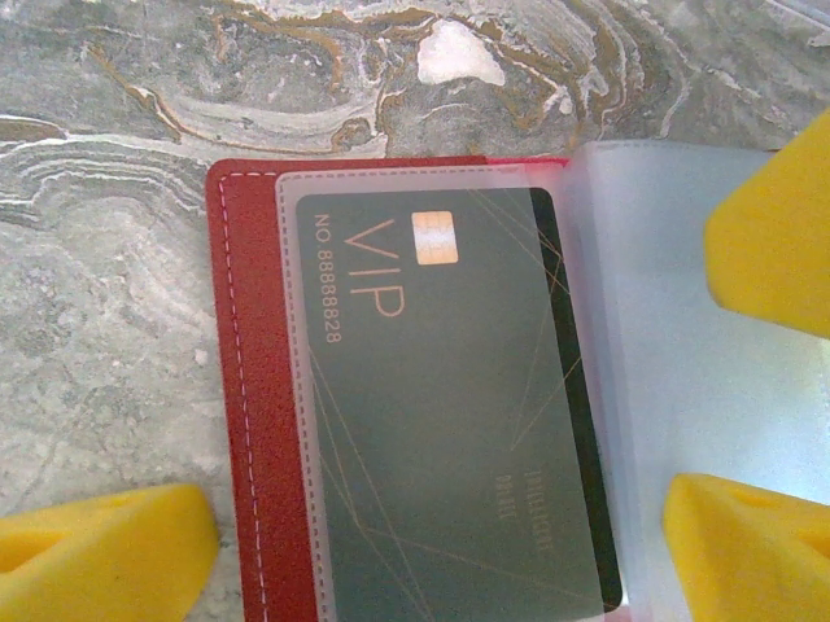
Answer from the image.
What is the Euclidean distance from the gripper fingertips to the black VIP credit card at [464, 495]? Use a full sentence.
From the end effector fingertips to the black VIP credit card at [464, 495] it is 7 mm.
